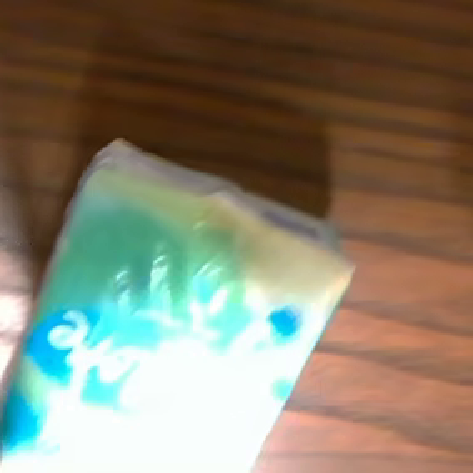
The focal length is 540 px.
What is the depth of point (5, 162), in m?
0.111
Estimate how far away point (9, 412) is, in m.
0.097
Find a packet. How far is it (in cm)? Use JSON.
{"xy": [197, 282], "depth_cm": 9.2}
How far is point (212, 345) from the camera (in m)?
0.095
